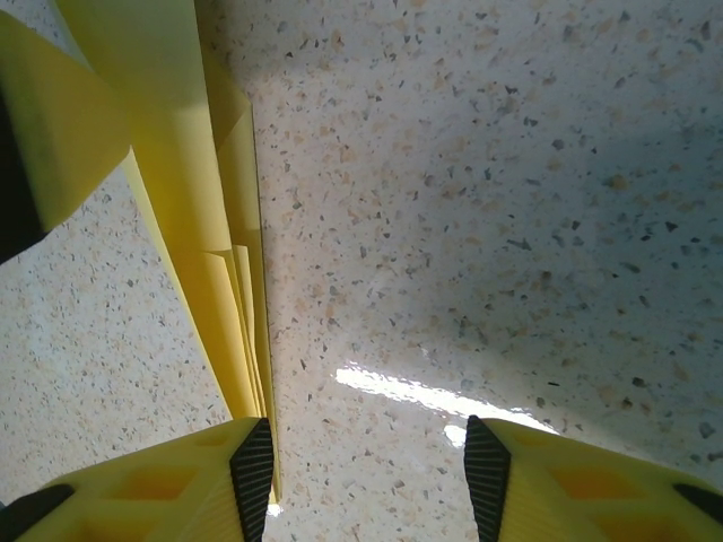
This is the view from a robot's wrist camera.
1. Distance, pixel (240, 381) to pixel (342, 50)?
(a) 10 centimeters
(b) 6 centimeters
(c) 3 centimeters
a
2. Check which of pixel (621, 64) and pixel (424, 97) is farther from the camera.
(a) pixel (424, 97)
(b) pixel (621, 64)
a
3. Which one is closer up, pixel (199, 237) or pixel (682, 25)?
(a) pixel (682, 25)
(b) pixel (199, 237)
a
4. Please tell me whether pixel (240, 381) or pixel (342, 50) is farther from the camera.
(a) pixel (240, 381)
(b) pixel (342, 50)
a
